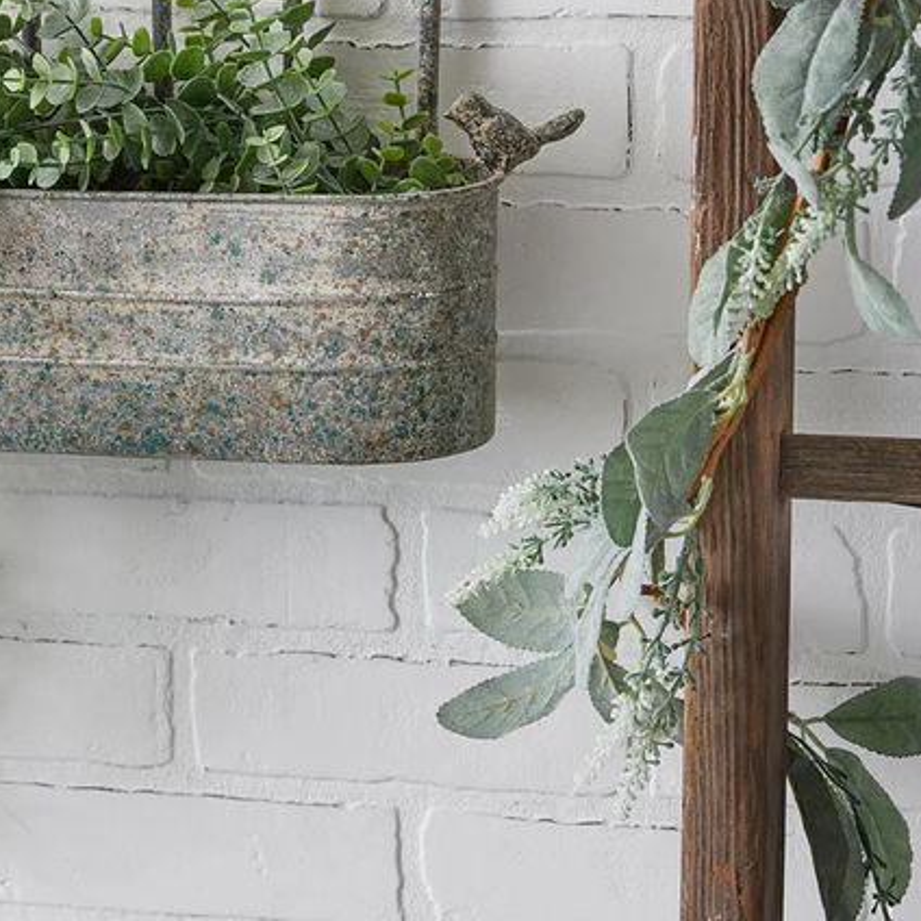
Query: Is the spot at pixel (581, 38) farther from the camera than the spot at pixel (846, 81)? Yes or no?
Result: yes
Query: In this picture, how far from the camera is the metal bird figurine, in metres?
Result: 1.42 m
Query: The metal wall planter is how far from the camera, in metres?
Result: 1.41 m
